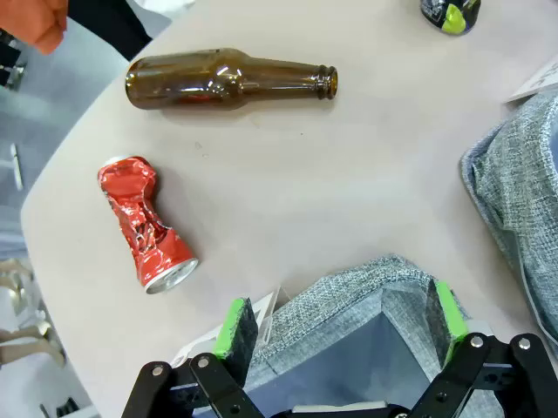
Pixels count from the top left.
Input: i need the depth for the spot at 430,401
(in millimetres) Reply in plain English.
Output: The camera is 61 mm from the spot at 430,401.
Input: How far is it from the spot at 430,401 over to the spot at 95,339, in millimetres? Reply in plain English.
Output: My estimate is 362 mm.
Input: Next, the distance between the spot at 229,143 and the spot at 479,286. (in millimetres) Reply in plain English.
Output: About 242 mm.
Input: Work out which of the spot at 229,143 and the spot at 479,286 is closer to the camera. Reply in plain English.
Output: Pretty sure it's the spot at 479,286.
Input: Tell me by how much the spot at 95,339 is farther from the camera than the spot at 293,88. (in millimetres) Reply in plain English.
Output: 77 mm more distance.
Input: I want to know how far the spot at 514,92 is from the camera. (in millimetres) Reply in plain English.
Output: Roughly 206 mm.
